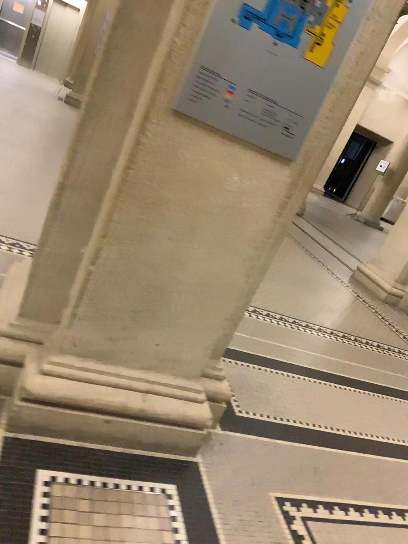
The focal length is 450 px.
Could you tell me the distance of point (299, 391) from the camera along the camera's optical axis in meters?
2.64

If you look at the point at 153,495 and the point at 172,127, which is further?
the point at 153,495

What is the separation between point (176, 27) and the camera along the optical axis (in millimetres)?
1236

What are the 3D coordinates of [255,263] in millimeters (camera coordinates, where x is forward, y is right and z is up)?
(1632, 186, 10)

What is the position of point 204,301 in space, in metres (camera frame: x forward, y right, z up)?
(1.61, 0.00, -0.13)

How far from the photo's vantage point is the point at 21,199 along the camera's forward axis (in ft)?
11.7

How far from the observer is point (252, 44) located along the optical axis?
127cm

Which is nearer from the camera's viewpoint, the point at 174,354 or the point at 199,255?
the point at 199,255

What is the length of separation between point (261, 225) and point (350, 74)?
0.53m

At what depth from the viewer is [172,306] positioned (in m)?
1.59

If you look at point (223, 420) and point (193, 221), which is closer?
point (193, 221)

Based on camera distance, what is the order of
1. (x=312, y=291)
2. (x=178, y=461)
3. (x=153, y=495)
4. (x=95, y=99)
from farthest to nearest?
1. (x=312, y=291)
2. (x=178, y=461)
3. (x=153, y=495)
4. (x=95, y=99)

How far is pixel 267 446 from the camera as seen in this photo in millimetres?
2049

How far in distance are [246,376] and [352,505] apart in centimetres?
84

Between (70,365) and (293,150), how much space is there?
103 centimetres

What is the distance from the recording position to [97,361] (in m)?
1.61

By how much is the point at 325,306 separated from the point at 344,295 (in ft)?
2.45

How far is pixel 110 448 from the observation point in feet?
5.42

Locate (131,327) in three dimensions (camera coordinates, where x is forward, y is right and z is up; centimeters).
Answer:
(159, -25, -21)

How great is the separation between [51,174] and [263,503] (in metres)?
3.54

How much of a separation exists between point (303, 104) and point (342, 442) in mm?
1735

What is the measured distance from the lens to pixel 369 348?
374cm

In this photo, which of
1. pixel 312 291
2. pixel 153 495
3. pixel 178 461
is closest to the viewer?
pixel 153 495
